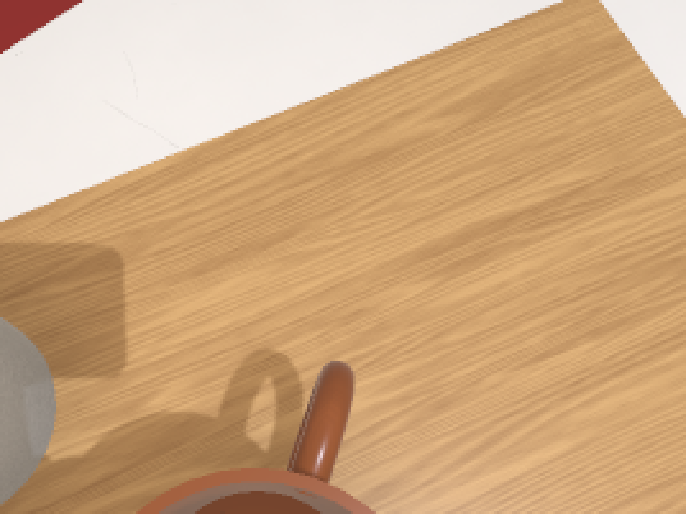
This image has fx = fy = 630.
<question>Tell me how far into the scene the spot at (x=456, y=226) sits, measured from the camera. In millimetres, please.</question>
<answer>270 mm</answer>
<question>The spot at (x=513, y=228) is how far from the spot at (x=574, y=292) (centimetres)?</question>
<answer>3.4 cm</answer>
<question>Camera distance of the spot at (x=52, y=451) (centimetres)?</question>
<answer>21.5 cm</answer>
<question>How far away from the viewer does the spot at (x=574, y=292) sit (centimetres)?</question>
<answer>26.5 cm</answer>
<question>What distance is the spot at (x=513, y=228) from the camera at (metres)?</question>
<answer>0.272 m</answer>
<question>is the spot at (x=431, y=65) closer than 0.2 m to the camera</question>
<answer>no</answer>
